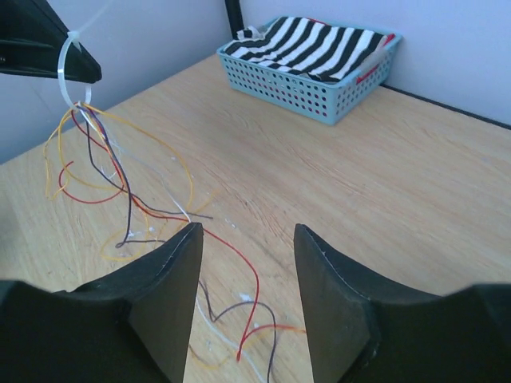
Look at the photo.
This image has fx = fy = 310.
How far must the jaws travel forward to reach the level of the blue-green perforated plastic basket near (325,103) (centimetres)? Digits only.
35.9
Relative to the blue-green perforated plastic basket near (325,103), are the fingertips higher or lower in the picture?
lower
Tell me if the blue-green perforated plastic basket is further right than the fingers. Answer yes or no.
yes
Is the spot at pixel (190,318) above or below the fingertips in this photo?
below
